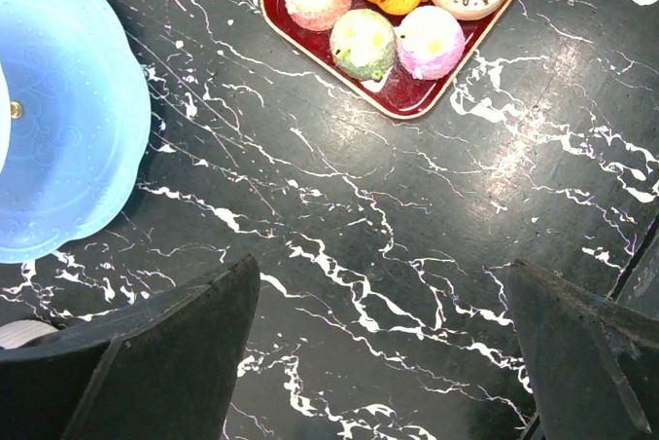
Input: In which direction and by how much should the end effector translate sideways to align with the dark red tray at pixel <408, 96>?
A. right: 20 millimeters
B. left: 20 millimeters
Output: A. right: 20 millimeters
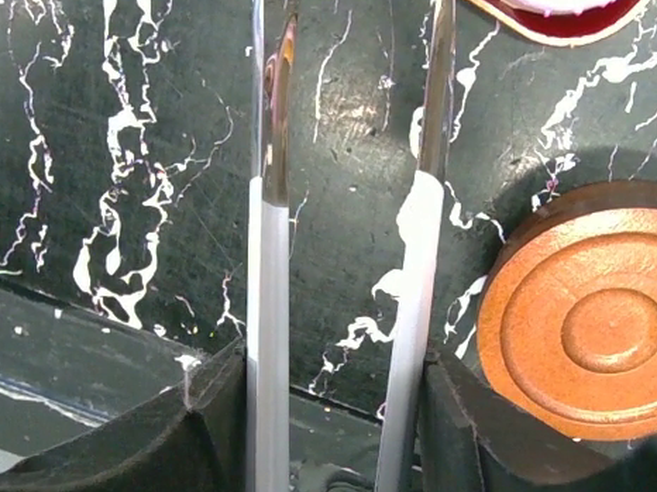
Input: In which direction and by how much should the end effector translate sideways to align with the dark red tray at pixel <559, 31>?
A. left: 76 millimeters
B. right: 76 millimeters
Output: B. right: 76 millimeters
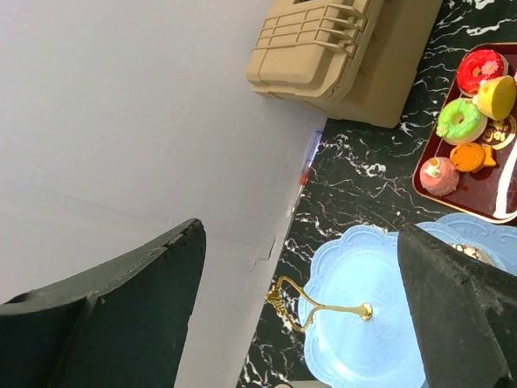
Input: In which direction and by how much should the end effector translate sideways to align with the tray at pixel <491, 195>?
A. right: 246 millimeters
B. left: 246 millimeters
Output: A. right: 246 millimeters
